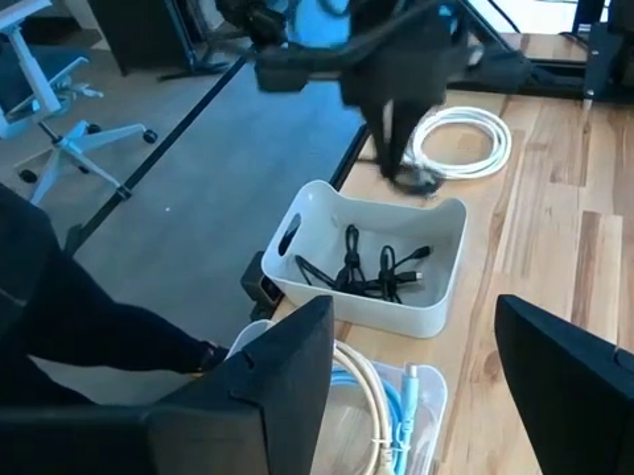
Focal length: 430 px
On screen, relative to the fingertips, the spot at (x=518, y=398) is lower.
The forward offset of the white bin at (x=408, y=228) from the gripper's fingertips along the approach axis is 15.5 inches.
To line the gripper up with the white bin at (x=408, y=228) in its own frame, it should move 0.9 inches right and 4.6 inches down.
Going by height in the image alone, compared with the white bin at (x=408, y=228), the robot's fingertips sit lower.
